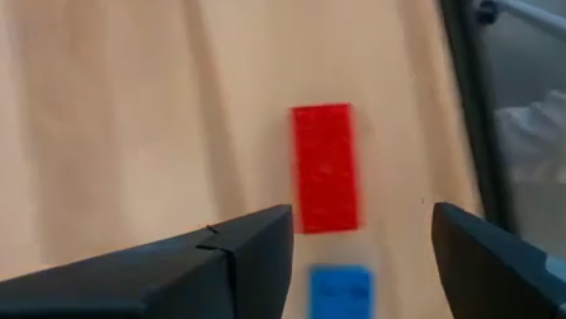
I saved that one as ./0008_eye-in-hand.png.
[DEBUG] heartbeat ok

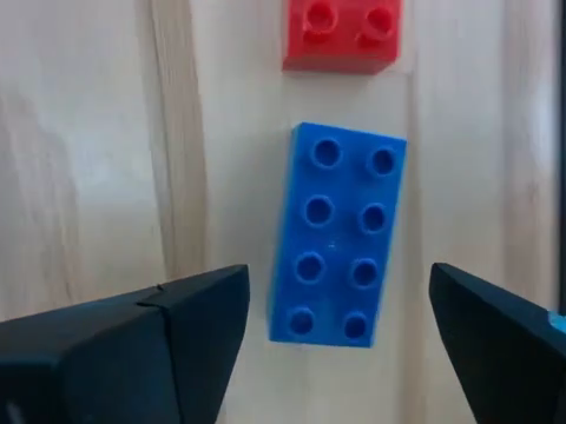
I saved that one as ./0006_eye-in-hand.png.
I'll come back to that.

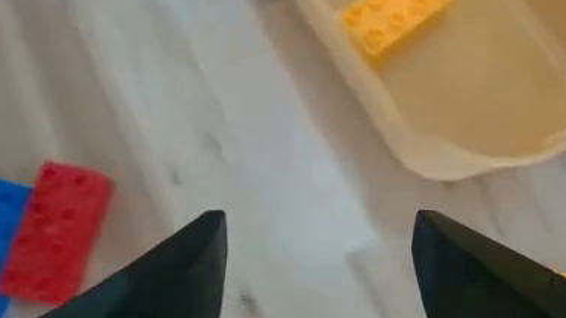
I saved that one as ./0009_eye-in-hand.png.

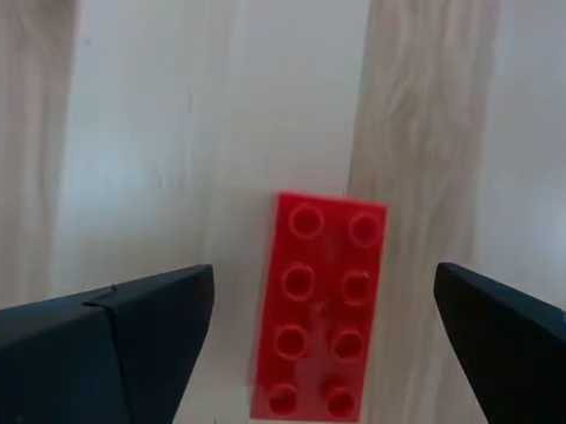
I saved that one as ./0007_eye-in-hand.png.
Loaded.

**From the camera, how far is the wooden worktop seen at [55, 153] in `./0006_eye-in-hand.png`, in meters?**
0.115

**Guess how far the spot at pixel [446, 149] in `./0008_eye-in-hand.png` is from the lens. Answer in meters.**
0.223

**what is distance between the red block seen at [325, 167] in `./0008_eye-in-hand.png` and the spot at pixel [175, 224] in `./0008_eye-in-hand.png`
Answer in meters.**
0.087

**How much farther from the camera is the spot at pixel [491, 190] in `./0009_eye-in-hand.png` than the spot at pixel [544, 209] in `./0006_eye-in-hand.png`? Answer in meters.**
0.120

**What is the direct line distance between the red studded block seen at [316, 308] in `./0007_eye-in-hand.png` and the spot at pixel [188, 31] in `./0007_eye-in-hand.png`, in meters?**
0.090

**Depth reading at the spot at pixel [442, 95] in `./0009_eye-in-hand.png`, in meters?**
0.269

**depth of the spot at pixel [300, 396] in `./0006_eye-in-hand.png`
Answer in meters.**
0.132

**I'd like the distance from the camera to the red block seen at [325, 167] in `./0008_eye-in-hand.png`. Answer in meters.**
0.206

